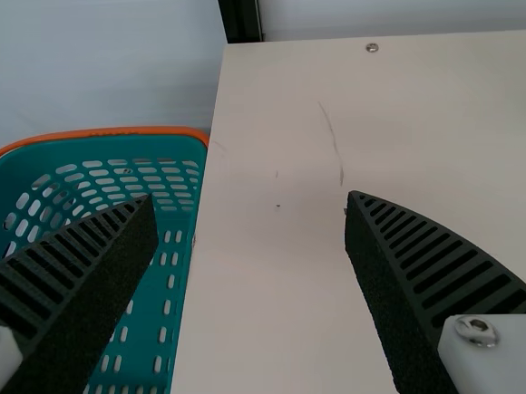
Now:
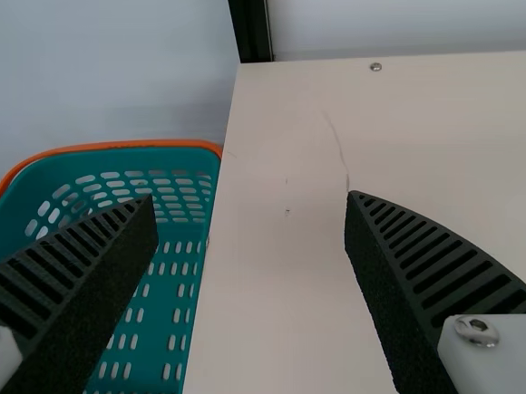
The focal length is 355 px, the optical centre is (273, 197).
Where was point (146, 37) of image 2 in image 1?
[125, 15]
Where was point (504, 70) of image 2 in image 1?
[509, 51]
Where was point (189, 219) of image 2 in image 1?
[177, 208]
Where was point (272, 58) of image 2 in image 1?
[261, 37]
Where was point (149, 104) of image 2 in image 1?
[132, 87]
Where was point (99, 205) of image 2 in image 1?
[82, 194]
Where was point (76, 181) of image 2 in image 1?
[57, 171]
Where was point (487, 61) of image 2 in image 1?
[491, 41]
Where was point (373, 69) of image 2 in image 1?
[369, 50]
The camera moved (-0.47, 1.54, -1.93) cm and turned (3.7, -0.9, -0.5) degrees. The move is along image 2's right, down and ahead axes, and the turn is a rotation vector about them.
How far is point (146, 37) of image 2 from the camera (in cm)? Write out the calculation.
Match in image 1: (125, 15)
Lens distortion: small
Corrected for the turn = (125, 15) rotated by (-3.7, 0.9, 0.5) degrees = (137, 43)
Disparity in x = 137 − 146 = -9 px, too small to triangulate
Depth ≈ 47.6 cm
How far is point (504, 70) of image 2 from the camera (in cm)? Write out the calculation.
Match in image 1: (509, 51)
Lens distortion: small
Corrected for the turn = (509, 51) rotated by (-3.7, 0.9, 0.5) degrees = (513, 78)
Disparity in x = 513 − 504 = 9 px, too small to triangulate
Depth ≈ 39.7 cm
